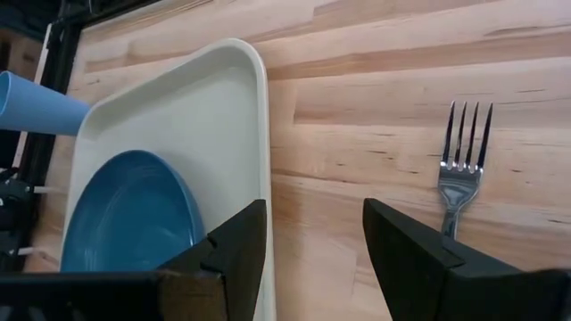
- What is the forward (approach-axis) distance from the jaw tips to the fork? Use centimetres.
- 7.3 centimeters
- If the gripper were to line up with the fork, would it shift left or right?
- right
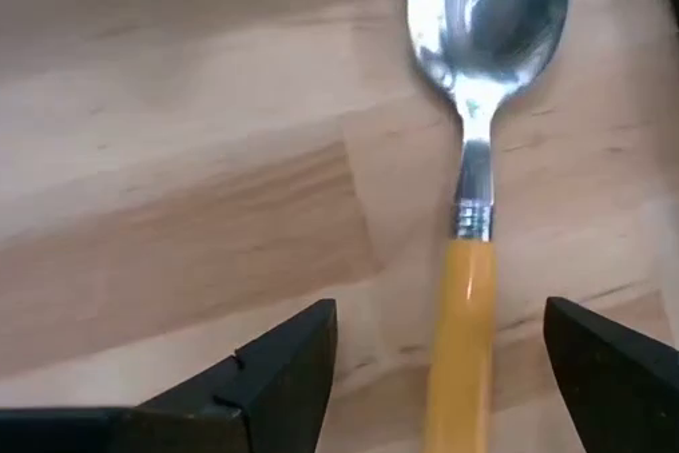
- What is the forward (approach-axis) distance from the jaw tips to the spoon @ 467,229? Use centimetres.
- 1.0 centimeters
